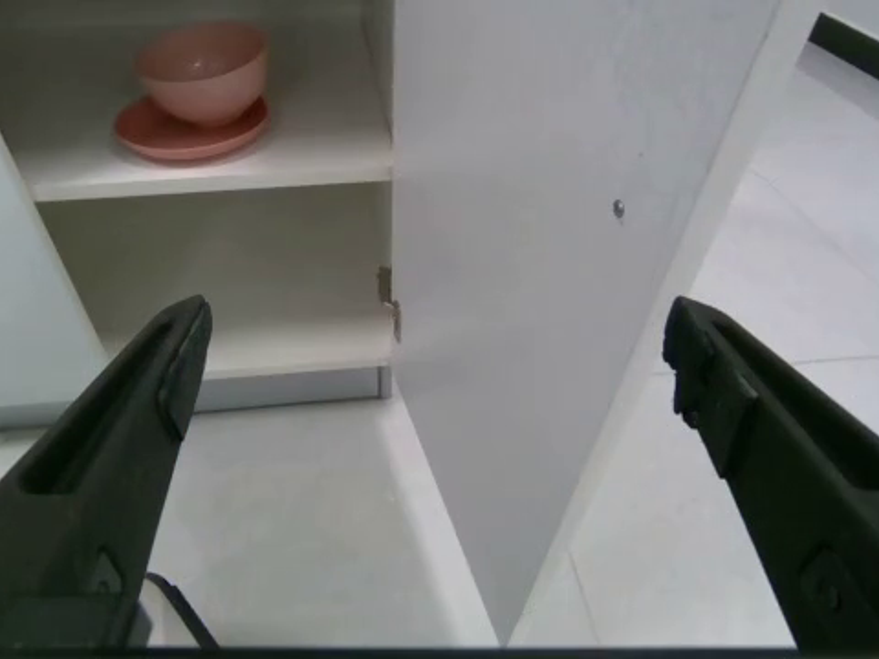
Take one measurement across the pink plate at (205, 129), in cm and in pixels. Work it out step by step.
Real span ≈ 16.6 cm
Edges: (116, 128), (262, 130)
Apparent span = √((262 - 116)² + (130 - 128)²) = 146 px
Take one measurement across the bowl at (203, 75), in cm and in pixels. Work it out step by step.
Real span ≈ 14.2 cm
Edges: (138, 75), (266, 75)
Apparent span = 266 - 138 = 128 px
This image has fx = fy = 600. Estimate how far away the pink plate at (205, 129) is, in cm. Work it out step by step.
Depth = focal length · real span / apparent span = 600 · 16.6 / 146 = 68.2 cm
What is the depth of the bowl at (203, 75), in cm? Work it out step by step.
Depth = focal length · real span / apparent span = 600 · 14.2 / 128 = 66.6 cm
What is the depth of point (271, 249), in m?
0.978
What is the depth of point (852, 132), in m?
1.511
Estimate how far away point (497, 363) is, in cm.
43.0
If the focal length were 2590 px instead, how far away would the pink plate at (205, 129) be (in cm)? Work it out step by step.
Depth = focal length · real span / apparent span = 2590 · 16.6 / 146 = 294.5 cm
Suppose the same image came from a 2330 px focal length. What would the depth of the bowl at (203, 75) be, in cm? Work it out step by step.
Depth = focal length · real span / apparent span = 2330 · 14.2 / 128 = 258.5 cm
